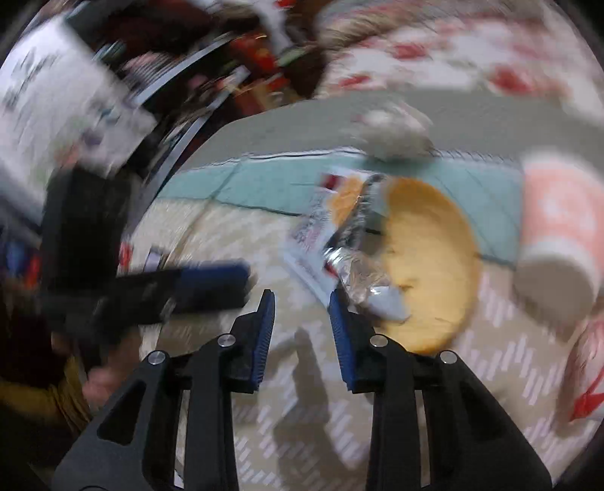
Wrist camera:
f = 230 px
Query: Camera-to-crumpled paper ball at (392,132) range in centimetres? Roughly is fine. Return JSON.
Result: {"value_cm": 15}
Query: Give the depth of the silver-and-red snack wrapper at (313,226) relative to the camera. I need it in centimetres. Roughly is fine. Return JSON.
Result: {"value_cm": 15}
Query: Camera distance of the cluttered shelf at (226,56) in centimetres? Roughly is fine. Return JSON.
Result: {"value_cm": 137}
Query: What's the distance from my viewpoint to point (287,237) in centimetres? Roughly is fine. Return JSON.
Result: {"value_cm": 20}
